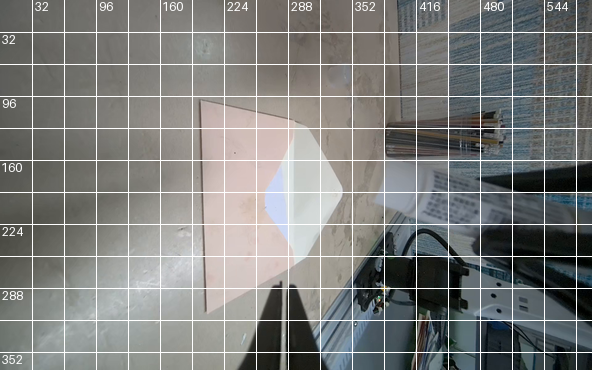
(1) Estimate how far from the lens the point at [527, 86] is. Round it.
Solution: That's 0.45 m.
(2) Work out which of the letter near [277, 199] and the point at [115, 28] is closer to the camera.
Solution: The point at [115, 28] is nearer the lens.
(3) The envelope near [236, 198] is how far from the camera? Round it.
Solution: I'd estimate 0.19 m.
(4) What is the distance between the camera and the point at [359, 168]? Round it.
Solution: It's about 0.38 m away.
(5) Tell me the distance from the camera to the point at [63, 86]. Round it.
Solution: It's 0.11 m away.
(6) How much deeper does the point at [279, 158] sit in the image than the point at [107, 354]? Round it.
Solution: Just about 0.10 m.
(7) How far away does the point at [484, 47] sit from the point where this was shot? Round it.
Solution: 0.48 m, roughly.
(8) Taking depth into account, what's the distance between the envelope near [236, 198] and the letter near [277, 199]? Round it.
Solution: Around 0.05 m.
